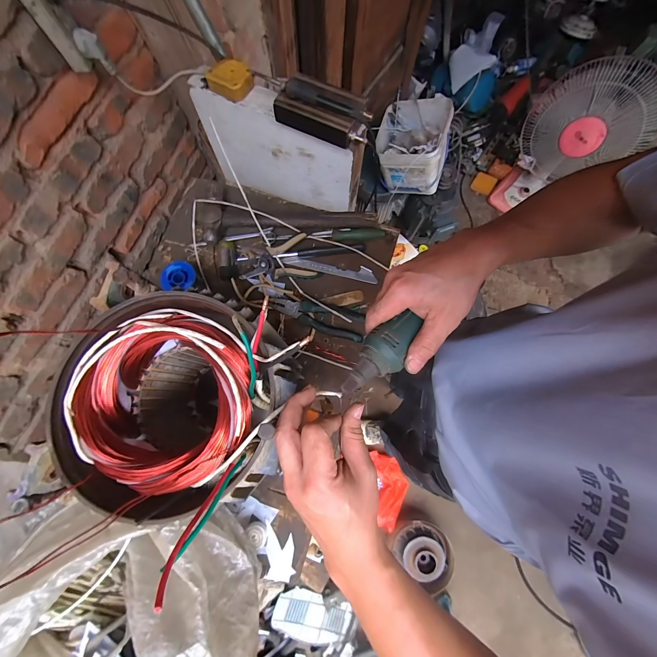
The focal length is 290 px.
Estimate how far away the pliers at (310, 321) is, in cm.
56.1
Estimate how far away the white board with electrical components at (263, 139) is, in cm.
62.9
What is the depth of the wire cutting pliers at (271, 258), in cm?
57.5
